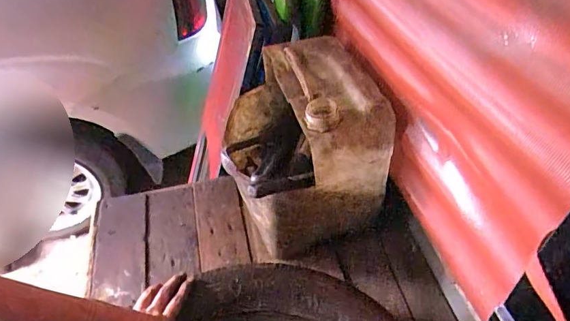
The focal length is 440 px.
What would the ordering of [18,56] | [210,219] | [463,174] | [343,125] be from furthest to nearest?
[18,56], [210,219], [343,125], [463,174]

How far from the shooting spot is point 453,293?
0.709 m

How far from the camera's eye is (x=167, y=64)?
1502 millimetres

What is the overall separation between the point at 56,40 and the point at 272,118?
0.931 meters

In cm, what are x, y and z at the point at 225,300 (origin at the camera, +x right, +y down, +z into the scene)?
(-8.5, 20.1, 64.8)

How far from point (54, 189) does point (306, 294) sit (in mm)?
1303

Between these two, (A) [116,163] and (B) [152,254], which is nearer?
(B) [152,254]

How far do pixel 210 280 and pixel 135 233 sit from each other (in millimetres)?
291

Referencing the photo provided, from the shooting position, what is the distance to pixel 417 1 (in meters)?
0.629

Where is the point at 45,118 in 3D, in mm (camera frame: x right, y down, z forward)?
(-784, -138, 1495)

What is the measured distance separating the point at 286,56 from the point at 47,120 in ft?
3.484

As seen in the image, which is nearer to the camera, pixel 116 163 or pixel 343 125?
pixel 343 125

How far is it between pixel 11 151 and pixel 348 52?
1291 millimetres

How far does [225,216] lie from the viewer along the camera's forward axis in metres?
0.898

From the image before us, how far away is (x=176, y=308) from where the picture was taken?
2.073 feet

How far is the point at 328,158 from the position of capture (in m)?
0.694

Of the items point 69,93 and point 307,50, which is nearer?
point 307,50

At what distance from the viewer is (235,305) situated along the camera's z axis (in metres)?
0.645

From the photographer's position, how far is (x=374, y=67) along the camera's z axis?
803mm

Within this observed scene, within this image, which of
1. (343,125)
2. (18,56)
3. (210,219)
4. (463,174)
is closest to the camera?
(463,174)

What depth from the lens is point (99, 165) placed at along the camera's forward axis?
5.157 ft

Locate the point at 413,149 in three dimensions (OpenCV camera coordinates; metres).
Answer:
(0.211, -0.018, 0.722)

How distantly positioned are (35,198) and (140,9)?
2.607 feet
